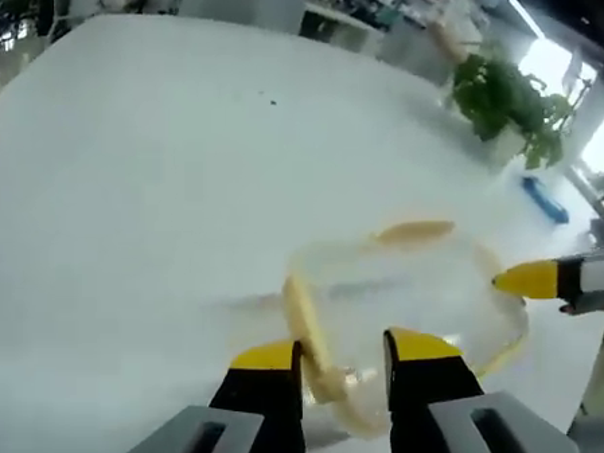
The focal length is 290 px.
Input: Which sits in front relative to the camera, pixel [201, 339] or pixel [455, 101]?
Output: pixel [201, 339]
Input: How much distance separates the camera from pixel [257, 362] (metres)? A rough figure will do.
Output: 0.09 m
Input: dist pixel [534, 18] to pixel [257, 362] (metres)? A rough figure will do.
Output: 5.64 m
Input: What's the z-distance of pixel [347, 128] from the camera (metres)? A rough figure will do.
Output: 0.47 m
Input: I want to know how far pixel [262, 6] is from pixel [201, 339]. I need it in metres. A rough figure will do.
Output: 0.99 m
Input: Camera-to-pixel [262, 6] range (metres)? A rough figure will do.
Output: 0.75 m
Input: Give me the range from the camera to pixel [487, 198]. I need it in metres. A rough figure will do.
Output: 0.48 m
